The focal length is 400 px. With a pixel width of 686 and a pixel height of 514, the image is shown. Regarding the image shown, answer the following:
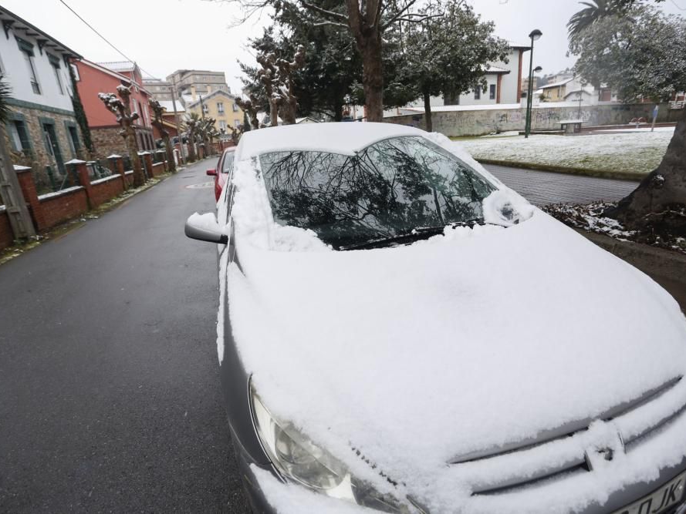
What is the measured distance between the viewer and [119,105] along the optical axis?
1849 centimetres

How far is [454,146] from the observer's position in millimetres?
2933

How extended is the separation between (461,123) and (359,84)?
1274 centimetres

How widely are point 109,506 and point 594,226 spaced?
14.2ft

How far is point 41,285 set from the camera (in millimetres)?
5349

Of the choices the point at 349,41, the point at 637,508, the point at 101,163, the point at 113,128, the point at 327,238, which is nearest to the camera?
the point at 637,508

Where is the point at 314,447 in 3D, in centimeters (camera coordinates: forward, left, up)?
(121, 9, -58)

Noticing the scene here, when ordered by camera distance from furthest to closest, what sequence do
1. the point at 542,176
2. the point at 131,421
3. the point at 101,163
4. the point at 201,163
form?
the point at 201,163
the point at 101,163
the point at 542,176
the point at 131,421

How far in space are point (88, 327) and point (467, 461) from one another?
157 inches

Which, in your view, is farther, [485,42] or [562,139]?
[485,42]

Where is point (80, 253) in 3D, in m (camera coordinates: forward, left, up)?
(6.89, 4.45, 0.07)

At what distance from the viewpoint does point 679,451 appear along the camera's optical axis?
1.24 metres

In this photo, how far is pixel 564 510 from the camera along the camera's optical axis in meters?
1.09

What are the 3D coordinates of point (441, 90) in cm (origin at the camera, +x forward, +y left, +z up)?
(2782, -700, 1178)

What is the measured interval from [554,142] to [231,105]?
73.7 meters

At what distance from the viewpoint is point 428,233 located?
207 cm

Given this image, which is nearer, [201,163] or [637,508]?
[637,508]

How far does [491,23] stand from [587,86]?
51.1 m

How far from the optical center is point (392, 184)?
2412 mm

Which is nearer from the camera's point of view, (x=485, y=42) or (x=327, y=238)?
(x=327, y=238)

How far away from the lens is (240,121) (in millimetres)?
80306

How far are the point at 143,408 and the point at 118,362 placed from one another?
78cm

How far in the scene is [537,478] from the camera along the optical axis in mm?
1141
